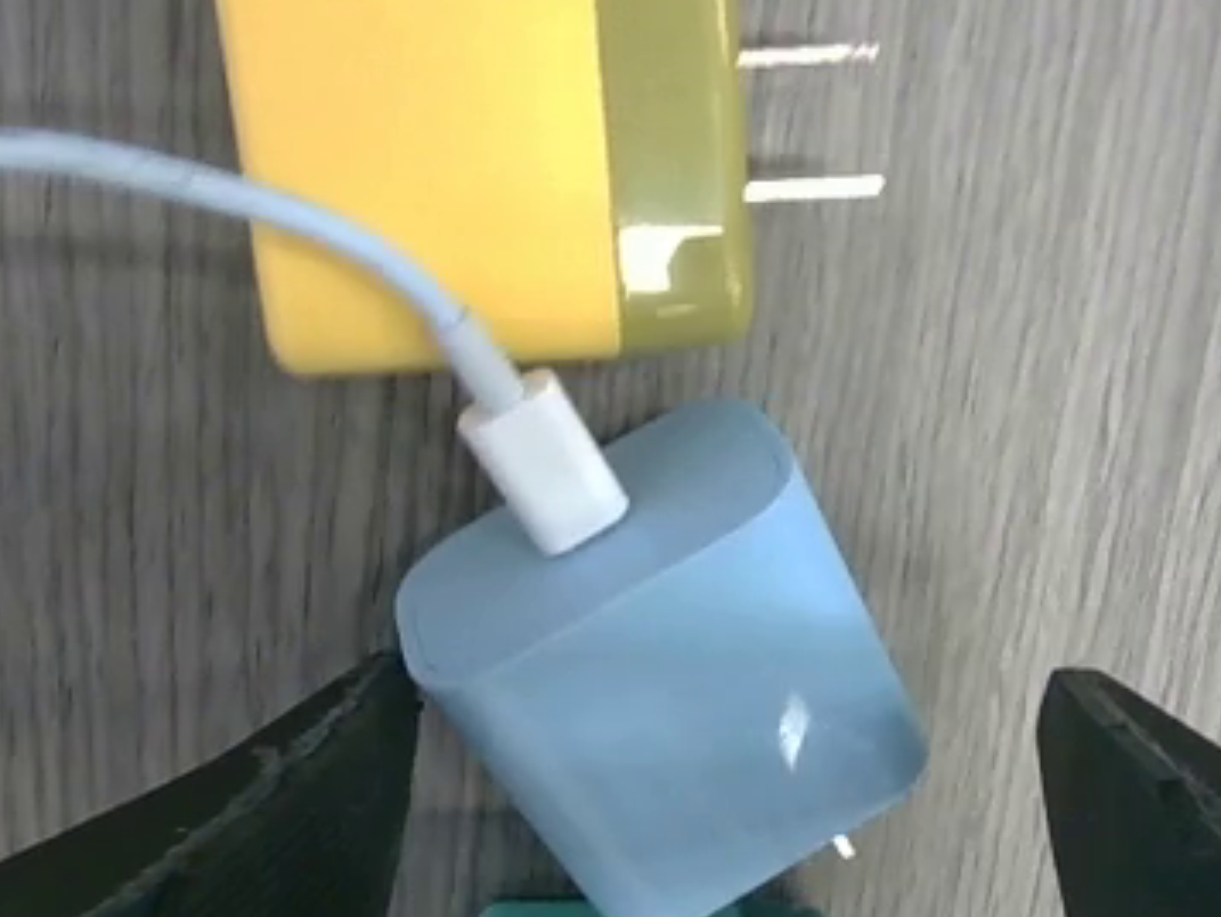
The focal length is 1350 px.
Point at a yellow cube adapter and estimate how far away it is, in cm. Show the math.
Pixel: (497, 80)
Endpoints: (240, 145), (742, 117)
Apparent size = √((742 − 240)² + (145 − 117)²) = 503 px
Physical size ≈ 4.4 cm
Distance = focal length × physical size ÷ apparent size = 1350 × 4.4 ÷ 503 = 11.8 cm
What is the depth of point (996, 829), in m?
0.184
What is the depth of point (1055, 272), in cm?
16.3
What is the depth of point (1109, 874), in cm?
12.2
